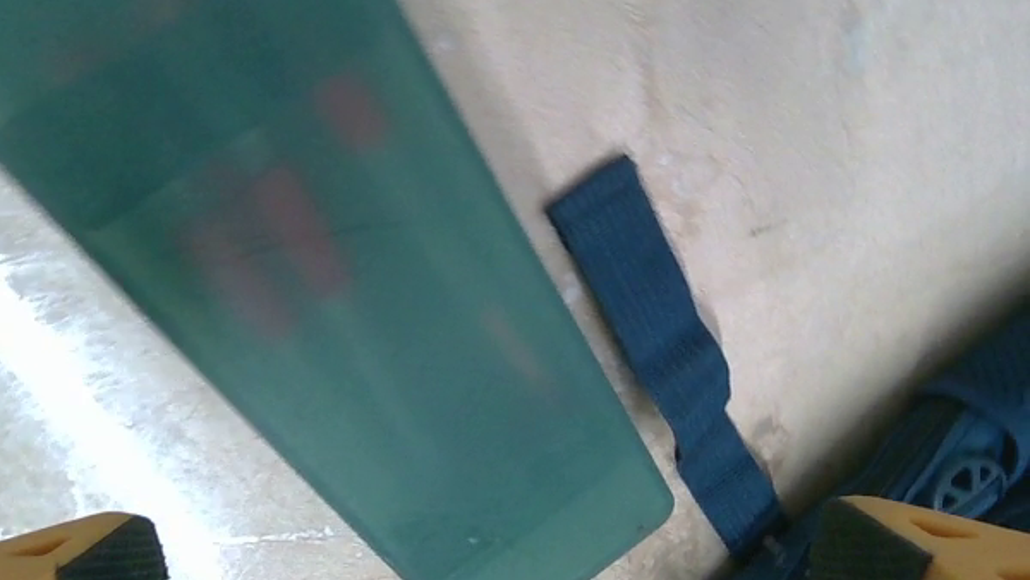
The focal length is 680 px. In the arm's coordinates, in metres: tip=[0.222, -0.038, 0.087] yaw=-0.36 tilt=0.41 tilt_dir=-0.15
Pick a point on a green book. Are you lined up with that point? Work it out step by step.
Green book: pixel (328, 261)
Going straight down, the gripper lands at: (370, 349)
Error right in the image ≈ -0.007 m
Error up in the image ≈ 0.022 m
Image right, in the arm's axes = (cos(yaw), sin(yaw)) = (cos(-0.36), sin(-0.36)) = (0.936, -0.352)
Image up, in the arm's axes = (-sin(yaw), cos(yaw)) = (0.352, 0.936)
Move = error right × image right + error up × image up = -0.007 × (0.936, -0.352) + 0.022 × (0.352, 0.936) = (0.001, 0.023) m
Goal = tip + move = (0.222, -0.038) + (0.001, 0.023) = (0.223, -0.015) m
Length of the move = √(0.001² + 0.023²) = 0.023 m
Lined up (within 0.02 m)? 0.023 ≥ 0.02, so no
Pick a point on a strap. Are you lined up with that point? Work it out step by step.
Strap: pixel (661, 364)
Going straight down, the gripper lands at: (370, 349)
Error right in the image ≈ 0.082 m
Error up in the image ≈ -0.020 m
Image right, in the arm's axes = (cos(yaw), sin(yaw)) = (cos(-0.36), sin(-0.36)) = (0.936, -0.352)
Image up, in the arm's axes = (-sin(yaw), cos(yaw)) = (0.352, 0.936)
Move = error right × image right + error up × image up = 0.082 × (0.936, -0.352) + (-0.020) × (0.352, 0.936) = (0.070, -0.048) m
Goal = tip + move = (0.222, -0.038) + (0.070, -0.048) = (0.292, -0.086) m
Length of the move = √(0.070² + (-0.048)²) = 0.085 m
Lined up (within 0.02 m)? 0.085 ≥ 0.02, so no
